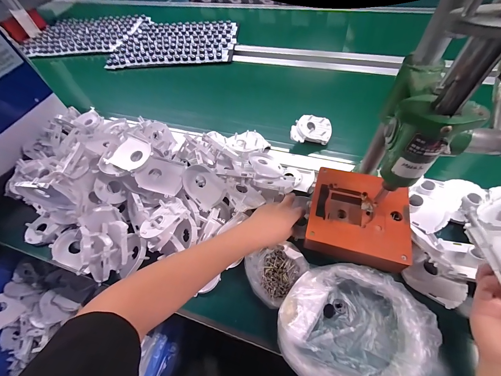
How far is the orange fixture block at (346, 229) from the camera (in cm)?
39.8
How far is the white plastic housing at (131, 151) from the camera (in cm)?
42.0
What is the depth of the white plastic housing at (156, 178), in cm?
42.2
